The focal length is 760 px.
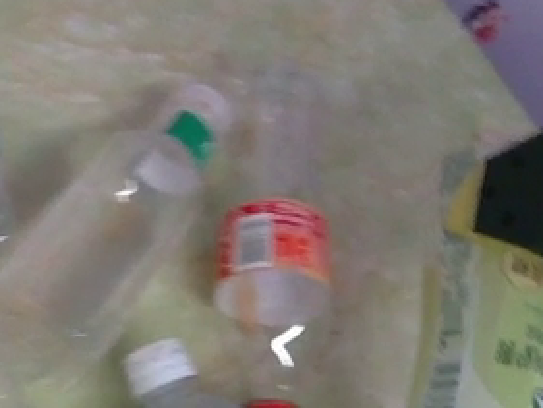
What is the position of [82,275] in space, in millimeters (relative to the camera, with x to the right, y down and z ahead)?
(-98, 37, 384)

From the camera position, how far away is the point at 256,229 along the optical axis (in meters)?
0.41

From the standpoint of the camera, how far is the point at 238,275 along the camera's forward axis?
400 millimetres

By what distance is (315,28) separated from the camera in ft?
2.07

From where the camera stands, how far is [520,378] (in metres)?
0.34

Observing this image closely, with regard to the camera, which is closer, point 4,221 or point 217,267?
point 4,221

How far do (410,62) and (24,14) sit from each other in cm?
33.5

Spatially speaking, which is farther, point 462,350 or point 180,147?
point 180,147

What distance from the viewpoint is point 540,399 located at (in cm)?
34.4

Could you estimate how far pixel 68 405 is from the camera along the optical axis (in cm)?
35.4

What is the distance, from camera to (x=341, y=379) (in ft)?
1.49

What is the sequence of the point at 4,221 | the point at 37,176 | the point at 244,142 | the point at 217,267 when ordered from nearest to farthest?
the point at 4,221 → the point at 37,176 → the point at 217,267 → the point at 244,142

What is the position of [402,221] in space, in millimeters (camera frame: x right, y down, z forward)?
(90, 14, 561)

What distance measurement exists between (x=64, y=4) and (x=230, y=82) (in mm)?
124

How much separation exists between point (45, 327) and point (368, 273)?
0.23 m

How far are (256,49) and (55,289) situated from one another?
0.905 ft

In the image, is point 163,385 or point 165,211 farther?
point 165,211

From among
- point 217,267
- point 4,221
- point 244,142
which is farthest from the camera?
point 244,142

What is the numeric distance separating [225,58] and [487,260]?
26.2 centimetres

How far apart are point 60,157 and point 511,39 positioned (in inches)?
20.60

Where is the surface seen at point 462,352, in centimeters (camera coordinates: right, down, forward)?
(8.4, 6.7, 35.1)

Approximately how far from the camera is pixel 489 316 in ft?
1.17

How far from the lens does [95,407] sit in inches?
14.20
